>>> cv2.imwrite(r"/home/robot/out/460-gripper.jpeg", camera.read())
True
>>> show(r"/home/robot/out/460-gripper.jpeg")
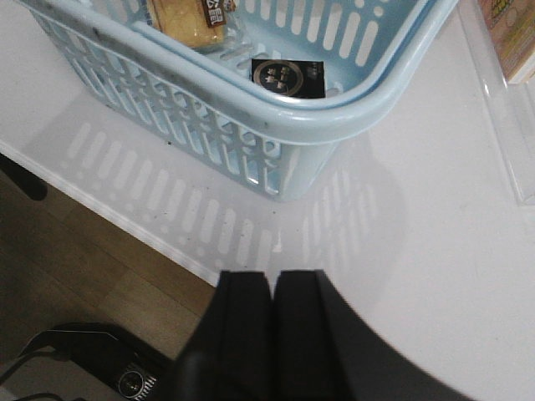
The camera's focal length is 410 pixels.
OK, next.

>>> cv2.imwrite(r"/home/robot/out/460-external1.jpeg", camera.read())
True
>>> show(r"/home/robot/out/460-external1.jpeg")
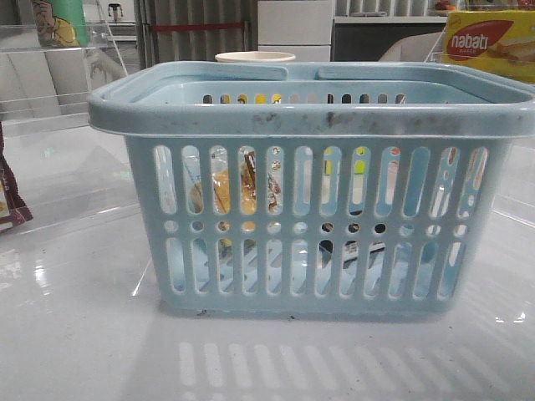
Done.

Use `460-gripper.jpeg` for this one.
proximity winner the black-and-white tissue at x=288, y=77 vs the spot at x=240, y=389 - The spot at x=240, y=389.
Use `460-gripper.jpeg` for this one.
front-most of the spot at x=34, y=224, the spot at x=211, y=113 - The spot at x=211, y=113.
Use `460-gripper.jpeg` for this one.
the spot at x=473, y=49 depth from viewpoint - 47.4 centimeters.
